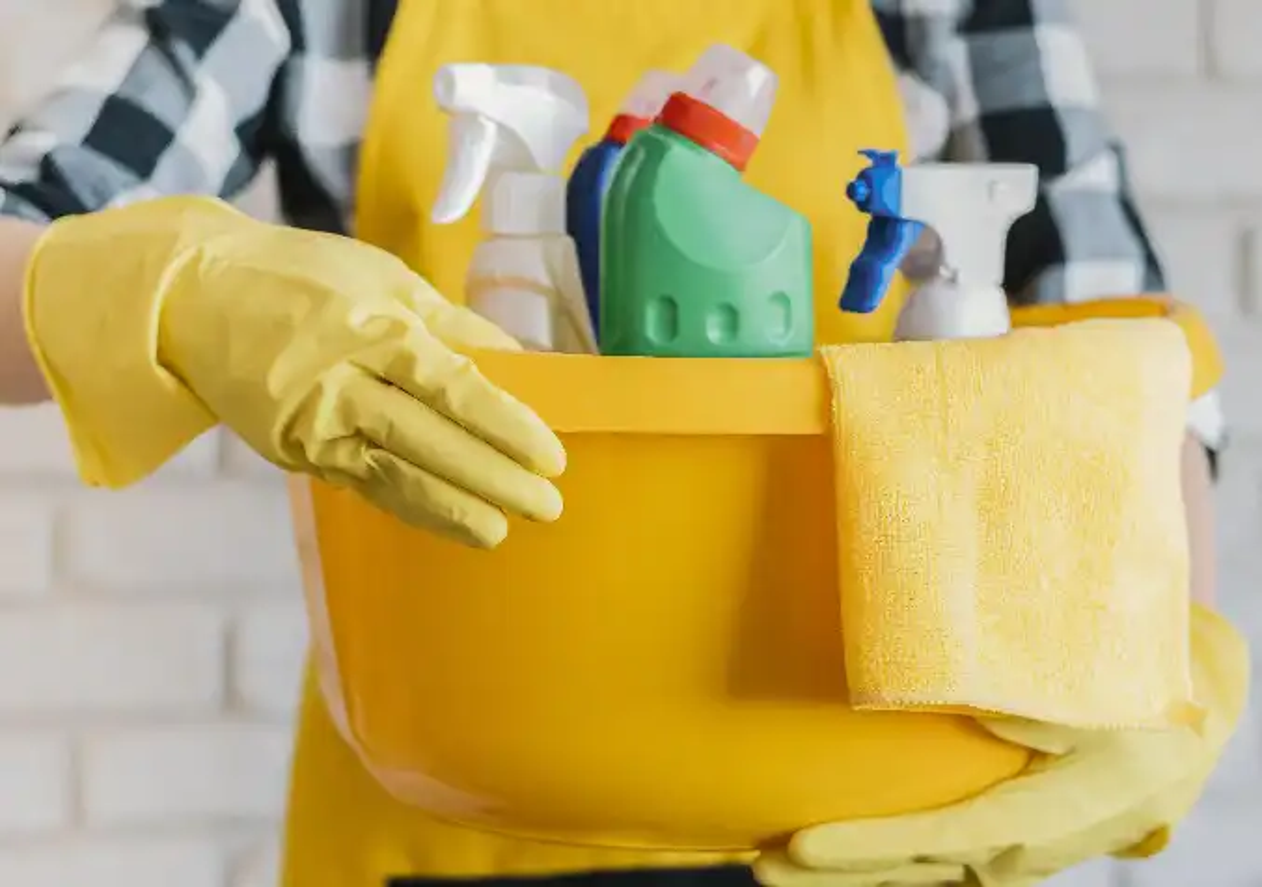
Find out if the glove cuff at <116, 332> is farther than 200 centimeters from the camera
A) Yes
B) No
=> B) No
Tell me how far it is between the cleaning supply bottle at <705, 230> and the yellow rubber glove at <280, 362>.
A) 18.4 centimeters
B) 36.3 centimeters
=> A) 18.4 centimeters
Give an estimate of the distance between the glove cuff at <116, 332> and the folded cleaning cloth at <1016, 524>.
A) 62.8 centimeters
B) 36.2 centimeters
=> B) 36.2 centimeters
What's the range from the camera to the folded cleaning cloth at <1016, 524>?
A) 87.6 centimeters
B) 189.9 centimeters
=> A) 87.6 centimeters
